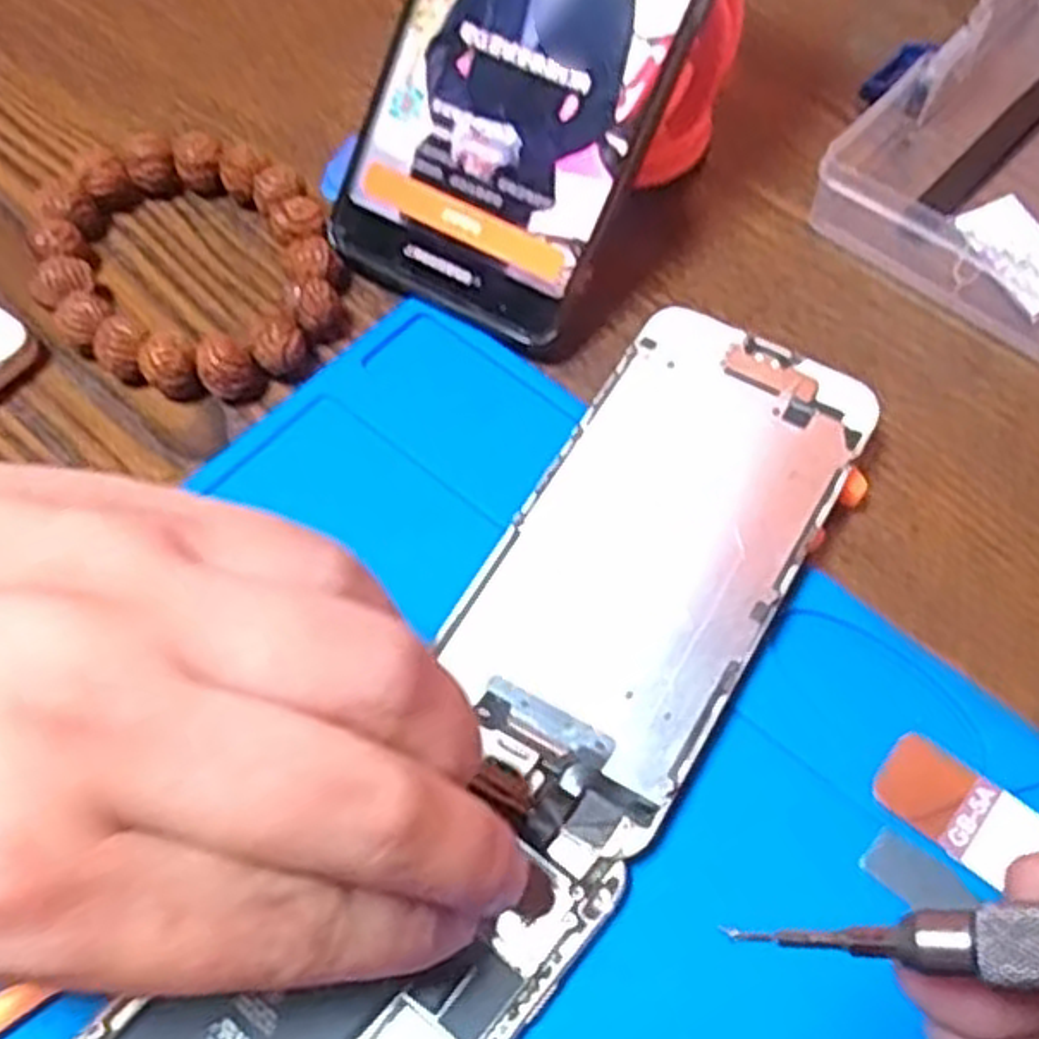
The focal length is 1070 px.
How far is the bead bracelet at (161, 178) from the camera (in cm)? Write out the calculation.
Edge pixels: (33, 276), (347, 276)
Real size ≈ 8.7 cm
Size in the image = 347 − 33 = 314 px
Depth = focal length × real size / size in the image = 1070 × 8.7 / 314 = 29.6 cm
